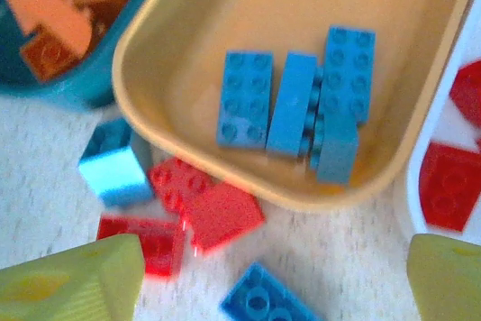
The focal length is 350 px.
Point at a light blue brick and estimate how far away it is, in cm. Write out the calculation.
Location: (115, 162)
Endpoints: (80, 171), (150, 155)
Size in the image = sqrt((150 - 80)^2 + (171 - 155)^2) = 72 px
Actual size: about 4.1 cm
Distance from the camera = focal length * actual size / size in the image = 350 * 4.1 / 72 = 19.9 cm
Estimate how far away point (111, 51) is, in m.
0.189
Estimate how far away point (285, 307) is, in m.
0.191
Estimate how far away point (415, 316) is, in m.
0.207
